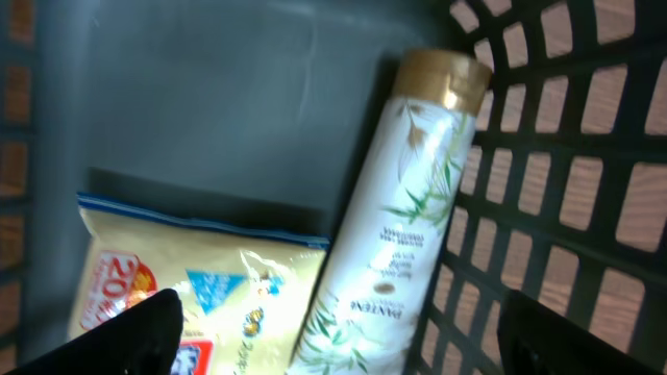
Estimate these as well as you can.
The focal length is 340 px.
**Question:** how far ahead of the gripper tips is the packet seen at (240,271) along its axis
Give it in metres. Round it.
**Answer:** Approx. 0.08 m.

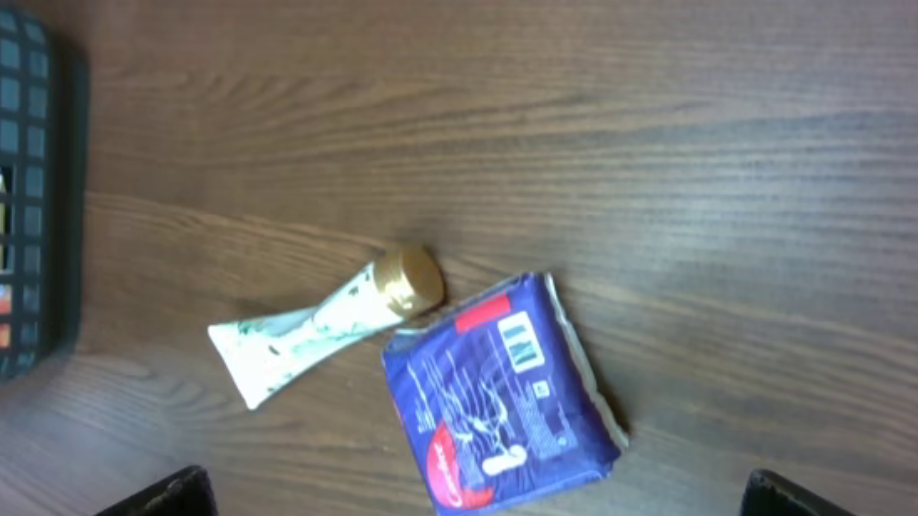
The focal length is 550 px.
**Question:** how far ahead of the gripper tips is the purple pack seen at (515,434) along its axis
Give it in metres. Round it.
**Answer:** Approx. 0.19 m.

